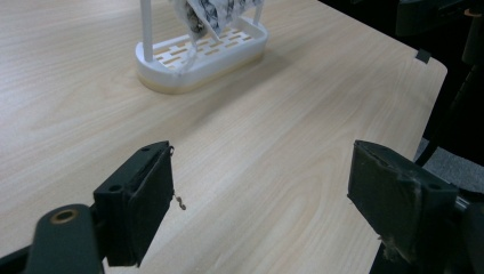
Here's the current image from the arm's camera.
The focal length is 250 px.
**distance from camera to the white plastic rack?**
About 305mm

